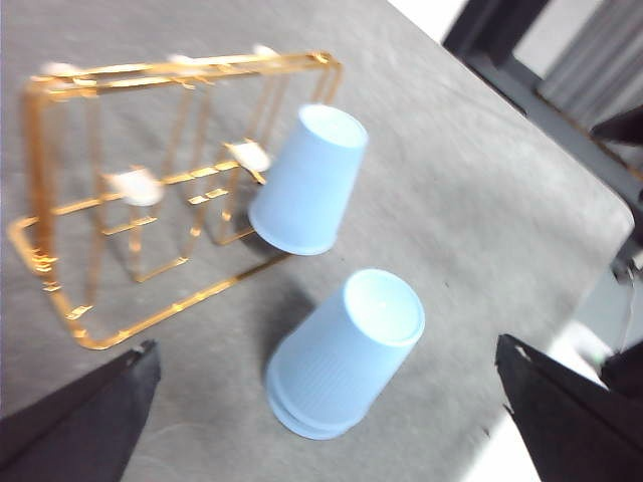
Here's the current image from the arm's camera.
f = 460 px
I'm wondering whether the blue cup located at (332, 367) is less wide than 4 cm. No
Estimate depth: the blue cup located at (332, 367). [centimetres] 29.1
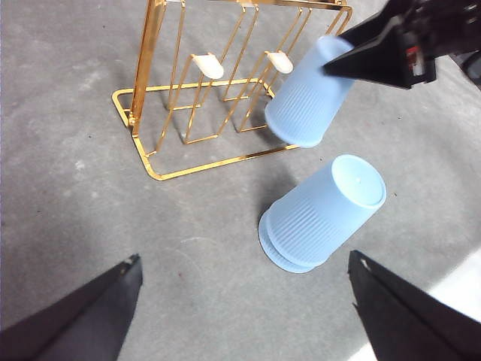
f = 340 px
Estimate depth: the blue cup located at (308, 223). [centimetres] 31.9
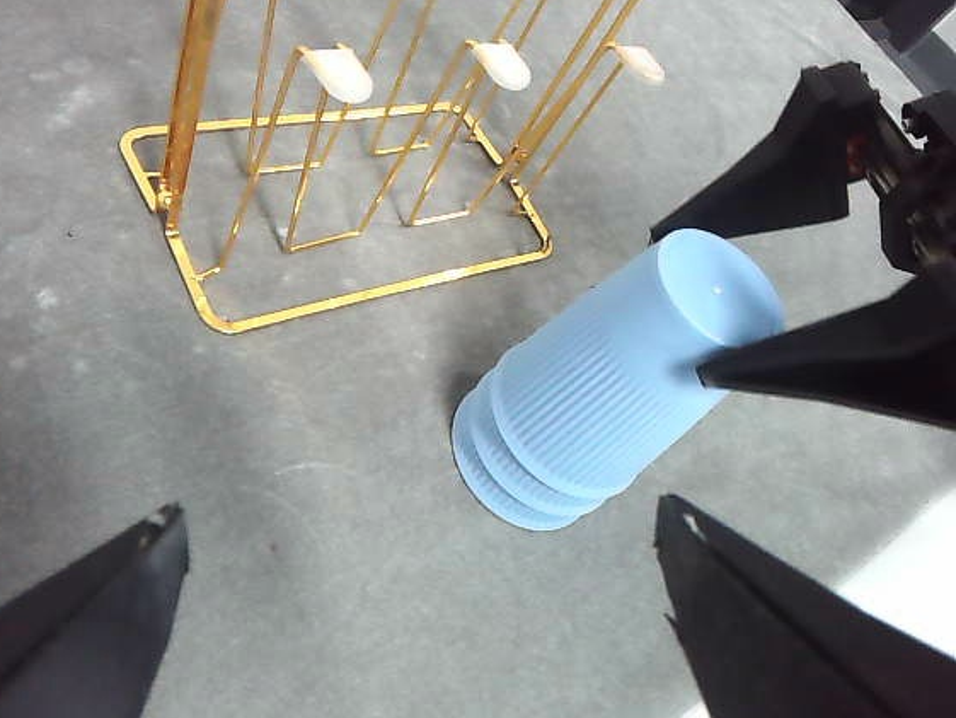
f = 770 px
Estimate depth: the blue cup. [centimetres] 30.9
